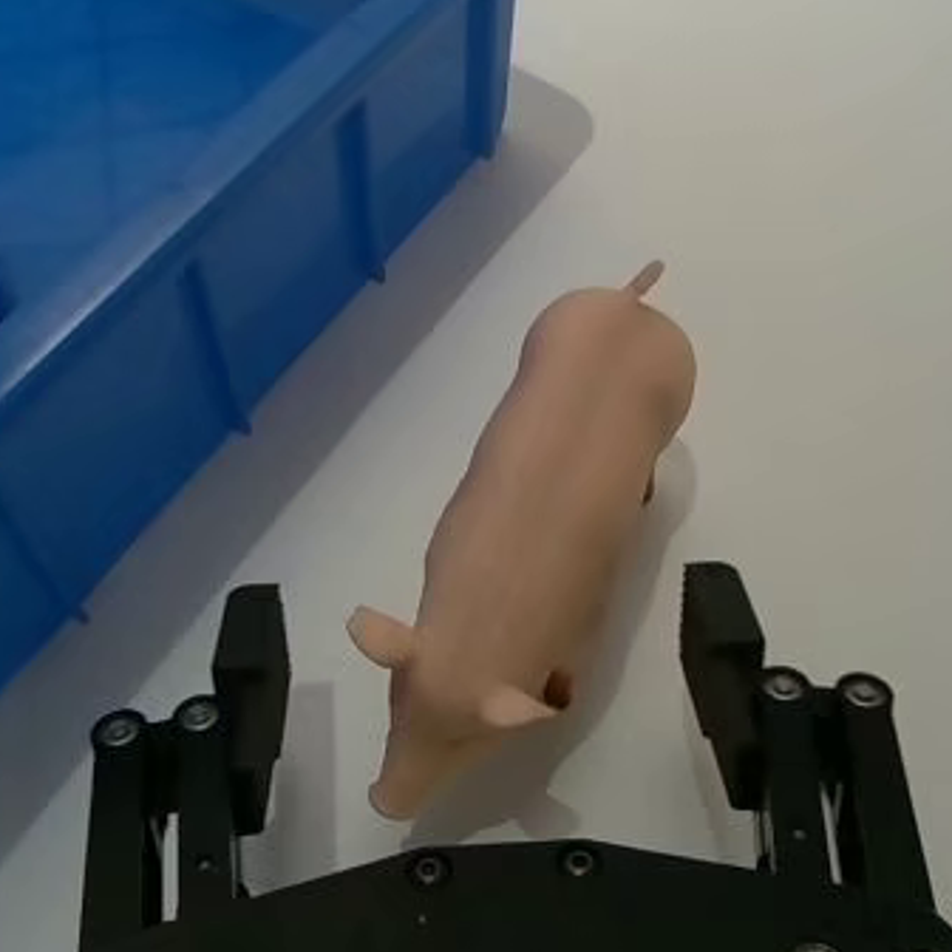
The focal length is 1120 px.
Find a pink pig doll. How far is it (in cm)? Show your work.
Position in the image: (548, 502)
Opposite edges: (372, 801), (671, 320)
Size in pixels = sqrt((671 - 372)**2 + (801 - 320)**2) = 566 px
Physical size ~ 9.1 cm
Depth = focal length * physical size / size in pixels = 1120 * 9.1 / 566 = 18.0 cm
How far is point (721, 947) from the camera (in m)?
0.10
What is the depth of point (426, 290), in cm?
24.8
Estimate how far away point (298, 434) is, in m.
0.23
